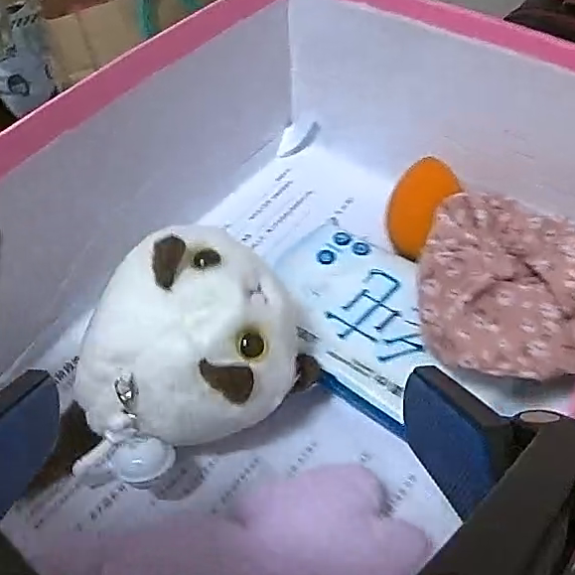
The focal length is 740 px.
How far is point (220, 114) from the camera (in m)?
0.356
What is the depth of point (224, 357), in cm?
22.9
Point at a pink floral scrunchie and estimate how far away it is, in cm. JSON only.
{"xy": [517, 295], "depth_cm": 25.2}
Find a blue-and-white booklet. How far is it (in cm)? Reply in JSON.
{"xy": [368, 310], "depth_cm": 30.3}
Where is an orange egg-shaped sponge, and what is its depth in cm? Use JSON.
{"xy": [423, 191], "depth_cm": 31.4}
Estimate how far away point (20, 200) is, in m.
0.274
